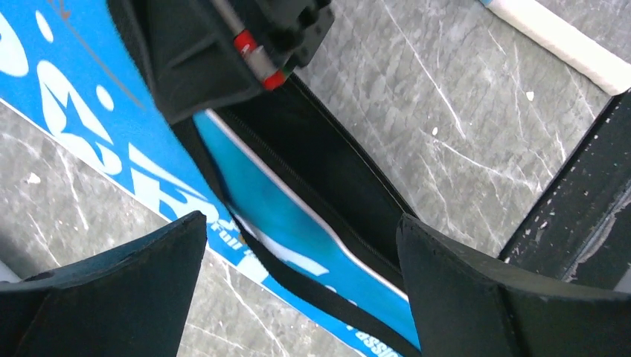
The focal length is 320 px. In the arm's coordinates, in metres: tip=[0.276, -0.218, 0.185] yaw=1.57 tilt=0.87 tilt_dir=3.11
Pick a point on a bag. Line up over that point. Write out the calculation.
Bag: at (298, 223)
Where the gripper would land: (301, 194)
Offset right in the picture ≈ -0.004 m
Offset up in the picture ≈ -0.027 m
Picture right, in the arm's axes = (cos(yaw), sin(yaw)) = (cos(1.57), sin(1.57)) = (0.001, 1.000)
Picture up, in the arm's axes = (-sin(yaw), cos(yaw)) = (-1.000, 0.001)
Move = offset right * picture right + offset up * picture up = -0.004 * (0.001, 1.000) + (-0.027) * (-1.000, 0.001) = (0.027, -0.004) m
Target = tip + move = (0.276, -0.218) + (0.027, -0.004) = (0.303, -0.222) m
Distance to move = sqrt(0.027^2 + (-0.004)^2) = 0.027 m
Lined up before moving (within 0.02 m)? 0.027 >= 0.02, so no
